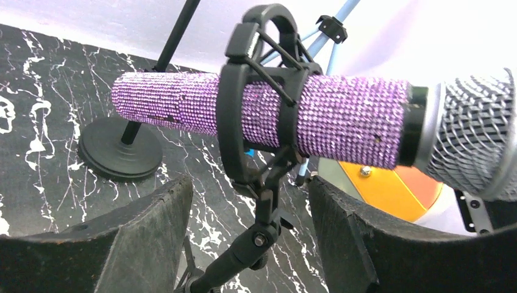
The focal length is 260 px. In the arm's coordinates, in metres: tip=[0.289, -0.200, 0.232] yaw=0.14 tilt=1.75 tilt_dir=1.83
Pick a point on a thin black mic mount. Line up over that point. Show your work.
Thin black mic mount: at (242, 71)
Going straight down, the gripper lands at: (249, 180)
Error right in the image ≈ -0.040 m
Error up in the image ≈ -0.009 m (measured in the arm's xy plane; from this camera angle, the point appears above the landing spot)
Image right, in the arm's axes = (cos(yaw), sin(yaw)) = (cos(0.14), sin(0.14)) = (0.990, 0.140)
Image up, in the arm's axes = (-sin(yaw), cos(yaw)) = (-0.140, 0.990)
Move = error right × image right + error up × image up = -0.040 × (0.990, 0.140) + (-0.009) × (-0.140, 0.990) = (-0.038, -0.015) m
New position = tip + move = (0.289, -0.200) + (-0.038, -0.015) = (0.251, -0.215) m
Distance to move = √((-0.038)² + (-0.015)²) = 0.041 m
Lined up before moving (within 0.02 m)? 0.041 ≥ 0.02, so no
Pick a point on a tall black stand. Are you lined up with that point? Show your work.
Tall black stand: at (122, 155)
Going straight down, the gripper lands at: (249, 180)
Error right in the image ≈ -0.076 m
Error up in the image ≈ 0.169 m
Image right, in the arm's axes = (cos(yaw), sin(yaw)) = (cos(0.14), sin(0.14)) = (0.990, 0.140)
Image up, in the arm's axes = (-sin(yaw), cos(yaw)) = (-0.140, 0.990)
Move = error right × image right + error up × image up = -0.076 × (0.990, 0.140) + 0.169 × (-0.140, 0.990) = (-0.099, 0.157) m
New position = tip + move = (0.289, -0.200) + (-0.099, 0.157) = (0.190, -0.043) m
Distance to move = √((-0.099)² + 0.157²) = 0.186 m
Lined up (within 0.02 m)? 0.186 ≥ 0.02, so no
